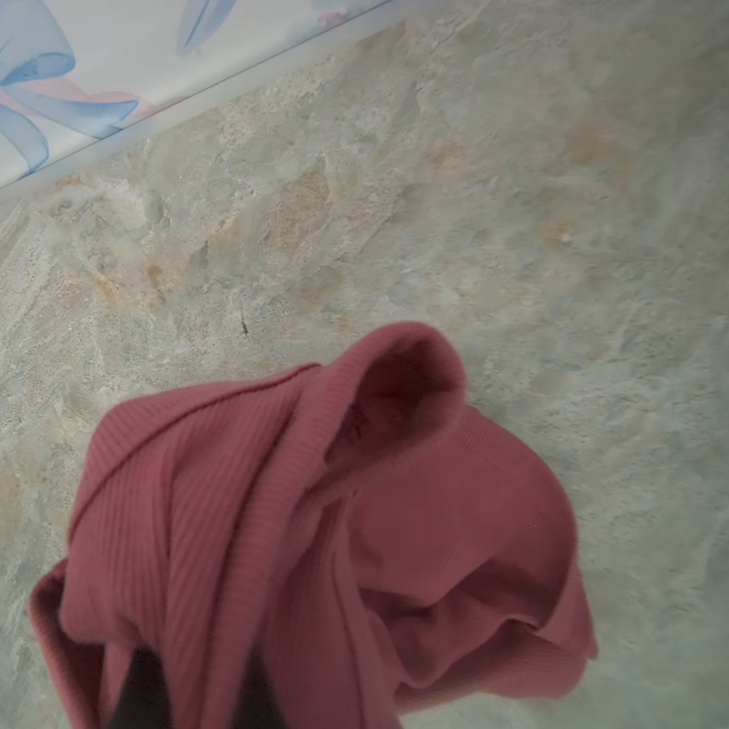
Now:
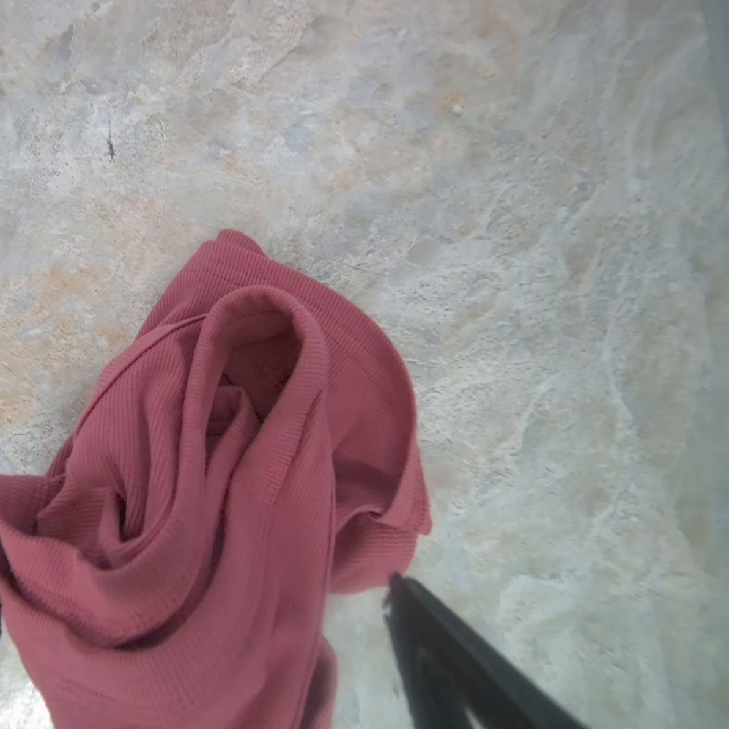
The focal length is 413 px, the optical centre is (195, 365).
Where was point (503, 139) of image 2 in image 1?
[626, 258]
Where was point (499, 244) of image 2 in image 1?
[639, 364]
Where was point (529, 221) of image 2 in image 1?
[675, 336]
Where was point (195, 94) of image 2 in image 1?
[306, 273]
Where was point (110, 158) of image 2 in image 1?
[244, 335]
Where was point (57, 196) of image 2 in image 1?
[210, 370]
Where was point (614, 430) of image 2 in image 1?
out of view
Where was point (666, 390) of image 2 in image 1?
out of view
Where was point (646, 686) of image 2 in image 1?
out of view
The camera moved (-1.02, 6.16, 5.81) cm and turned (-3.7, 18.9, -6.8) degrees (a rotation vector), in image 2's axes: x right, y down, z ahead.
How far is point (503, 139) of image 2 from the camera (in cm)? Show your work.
Same point in image 1: (626, 258)
Lens distortion: small, but non-square pixels can throw off triangulation
Estimated depth ≈ 20.6 cm
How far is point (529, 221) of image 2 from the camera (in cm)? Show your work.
Same point in image 1: (675, 336)
Lens distortion: small, but non-square pixels can throw off triangulation
Estimated depth ≈ 20.3 cm
